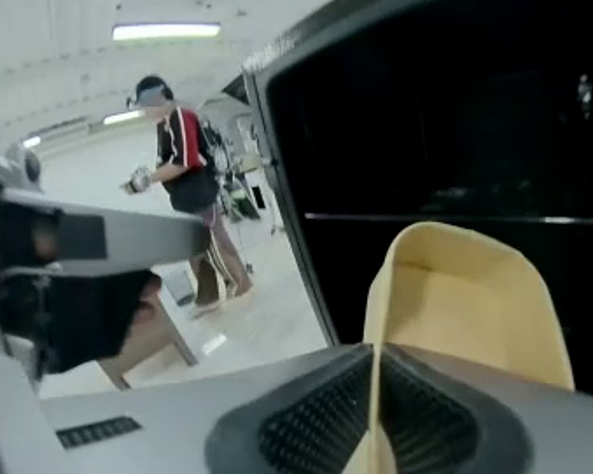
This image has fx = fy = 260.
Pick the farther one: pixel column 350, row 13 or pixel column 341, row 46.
Pixel column 341, row 46 is more distant.
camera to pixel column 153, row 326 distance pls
It's 1392mm away.
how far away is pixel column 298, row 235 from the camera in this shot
I'd estimate 326mm.
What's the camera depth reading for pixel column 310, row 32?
About 188mm from the camera.
